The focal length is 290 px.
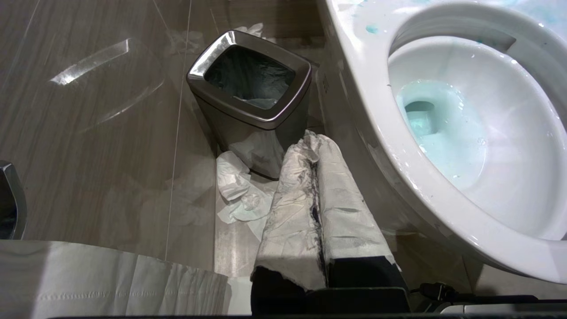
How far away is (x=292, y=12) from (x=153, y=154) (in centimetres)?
75.7

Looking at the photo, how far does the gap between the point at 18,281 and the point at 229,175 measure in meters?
0.642

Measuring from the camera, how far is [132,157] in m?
0.357

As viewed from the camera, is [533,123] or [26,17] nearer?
[26,17]

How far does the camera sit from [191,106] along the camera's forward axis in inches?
25.04

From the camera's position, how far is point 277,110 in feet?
1.775

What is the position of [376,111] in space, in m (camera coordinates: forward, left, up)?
(0.395, -0.125, 0.067)

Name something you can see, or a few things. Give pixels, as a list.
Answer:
- bin (250, 95)

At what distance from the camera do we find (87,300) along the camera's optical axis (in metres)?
0.150

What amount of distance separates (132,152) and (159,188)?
0.282 ft

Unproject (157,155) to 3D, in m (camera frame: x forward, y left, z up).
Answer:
(0.431, 0.192, 0.008)

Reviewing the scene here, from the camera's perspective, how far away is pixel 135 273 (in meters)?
0.195

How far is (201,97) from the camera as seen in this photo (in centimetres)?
57.6

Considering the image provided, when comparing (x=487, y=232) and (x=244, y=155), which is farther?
(x=244, y=155)

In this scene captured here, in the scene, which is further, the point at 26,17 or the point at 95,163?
the point at 95,163

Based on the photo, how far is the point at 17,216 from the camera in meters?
0.138

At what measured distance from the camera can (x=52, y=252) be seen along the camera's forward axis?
0.137m

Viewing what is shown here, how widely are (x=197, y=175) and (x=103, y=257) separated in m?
0.473
